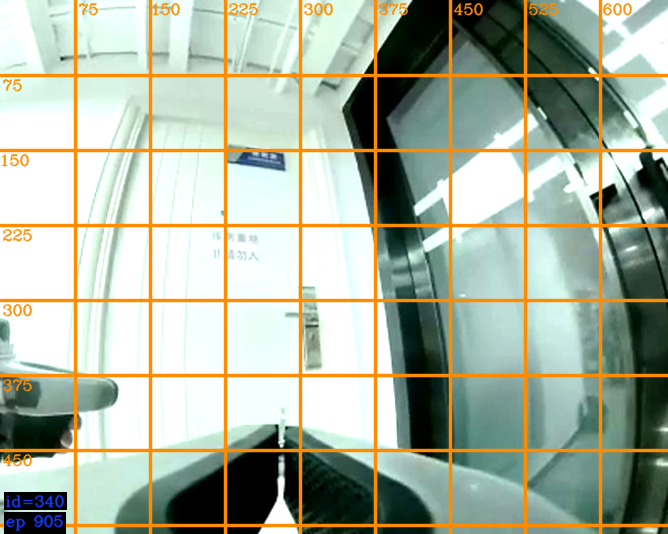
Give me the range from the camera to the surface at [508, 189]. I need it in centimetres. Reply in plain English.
Depth: 78.9 cm.

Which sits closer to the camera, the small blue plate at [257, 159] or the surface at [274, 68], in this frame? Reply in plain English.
The small blue plate at [257, 159] is closer.

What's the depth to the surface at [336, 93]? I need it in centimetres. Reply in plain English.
Roughly 162.9 cm from the viewpoint.

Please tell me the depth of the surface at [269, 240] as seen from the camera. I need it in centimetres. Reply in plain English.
Roughly 101.3 cm.

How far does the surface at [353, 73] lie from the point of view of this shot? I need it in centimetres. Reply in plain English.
Looks like 149.1 cm.

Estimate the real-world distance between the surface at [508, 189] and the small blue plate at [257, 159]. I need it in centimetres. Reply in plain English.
My estimate is 102.7 cm.

